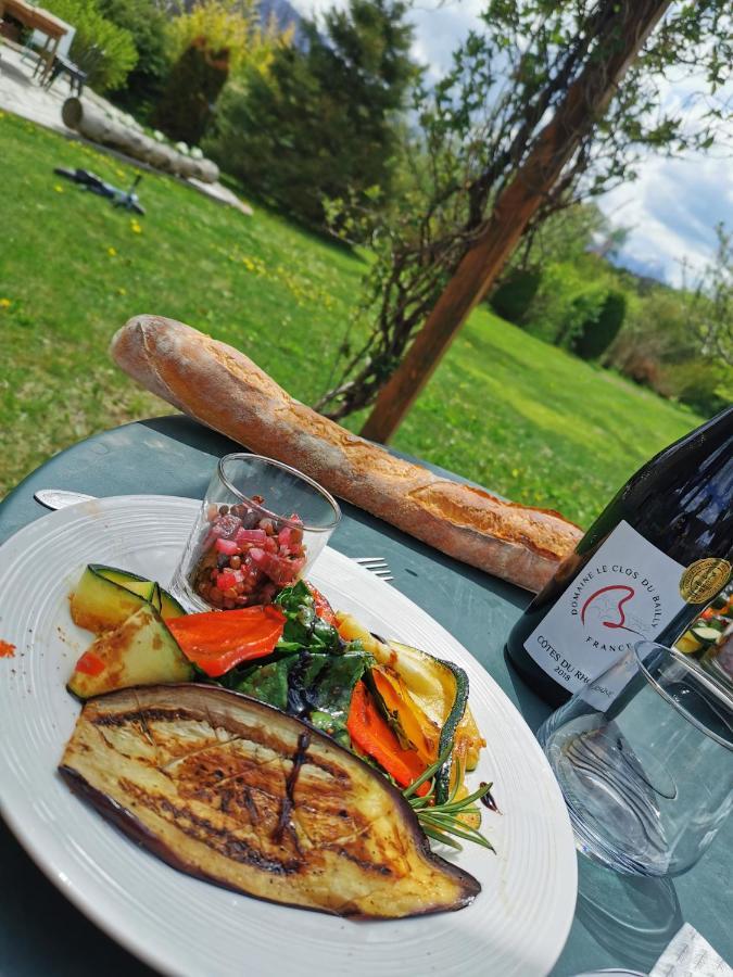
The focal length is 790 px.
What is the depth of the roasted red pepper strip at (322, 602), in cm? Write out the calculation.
Edges: (307, 581), (333, 626)
Real size ≈ 2.4 cm
Size in pixels = sqrt((333 - 307)^2 + (626 - 581)^2) = 52 px
Depth = focal length * real size / size in pixels = 790 * 2.4 / 52 = 36.5 cm
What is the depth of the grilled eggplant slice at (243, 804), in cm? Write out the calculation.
Edges: (76, 722), (479, 894)
Real size ≈ 14.5 cm
Size in pixels = sqrt((479 - 76)^2 + (894 - 722)^2) = 438 px
Depth = focal length * real size / size in pixels = 790 * 14.5 / 438 = 26.2 cm
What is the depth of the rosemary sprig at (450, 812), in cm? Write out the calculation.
Edges: (402, 792), (490, 792)
Real size ≈ 3.4 cm
Size in pixels = 490 - 402 = 88 px
Depth = focal length * real size / size in pixels = 790 * 3.4 / 88 = 30.5 cm
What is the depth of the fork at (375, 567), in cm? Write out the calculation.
Edges: (353, 558), (391, 580)
Real size ≈ 2.8 cm
Size in pixels = sqrt((391 - 353)^2 + (580 - 558)^2) = 44 px
Depth = focal length * real size / size in pixels = 790 * 2.8 / 44 = 50.3 cm
